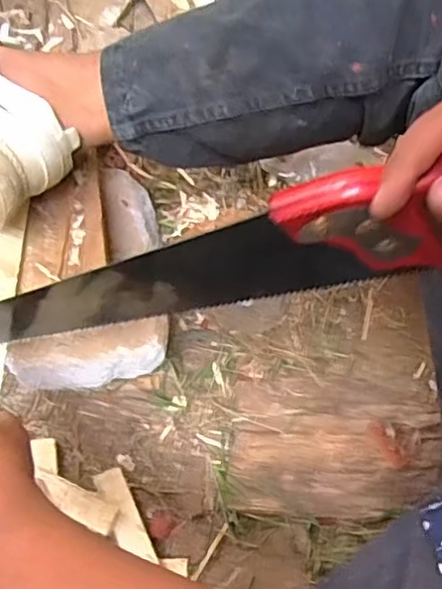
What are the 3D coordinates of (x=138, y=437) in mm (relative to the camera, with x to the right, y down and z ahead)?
(-80, 141, 596)

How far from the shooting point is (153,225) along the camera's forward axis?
650 mm

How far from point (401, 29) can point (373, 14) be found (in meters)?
0.023

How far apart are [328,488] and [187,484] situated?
13.5cm

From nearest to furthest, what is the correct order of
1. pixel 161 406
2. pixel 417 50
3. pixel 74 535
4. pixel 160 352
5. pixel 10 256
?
pixel 74 535
pixel 417 50
pixel 10 256
pixel 160 352
pixel 161 406

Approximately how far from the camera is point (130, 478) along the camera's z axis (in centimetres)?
58.6

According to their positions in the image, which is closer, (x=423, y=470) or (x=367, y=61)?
(x=367, y=61)

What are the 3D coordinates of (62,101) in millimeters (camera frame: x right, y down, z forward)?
(-121, -147, 486)

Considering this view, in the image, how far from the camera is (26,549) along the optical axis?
0.305 meters

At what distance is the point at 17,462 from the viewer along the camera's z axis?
0.383m

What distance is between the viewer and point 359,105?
46.0 cm

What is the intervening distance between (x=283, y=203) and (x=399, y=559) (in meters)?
0.194

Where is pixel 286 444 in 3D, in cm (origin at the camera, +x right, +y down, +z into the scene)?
(6.5, 14.7, 58.9)

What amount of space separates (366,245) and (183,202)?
0.426 m

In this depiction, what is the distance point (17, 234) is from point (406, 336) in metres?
0.416

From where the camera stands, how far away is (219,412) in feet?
1.991

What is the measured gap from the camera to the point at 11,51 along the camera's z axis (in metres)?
0.505

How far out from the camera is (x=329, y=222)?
0.968 feet

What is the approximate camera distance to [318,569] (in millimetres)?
532

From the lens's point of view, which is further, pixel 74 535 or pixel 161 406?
pixel 161 406

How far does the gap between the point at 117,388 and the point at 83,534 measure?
0.303 m

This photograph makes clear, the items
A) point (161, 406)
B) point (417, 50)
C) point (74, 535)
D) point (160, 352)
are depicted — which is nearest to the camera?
point (74, 535)
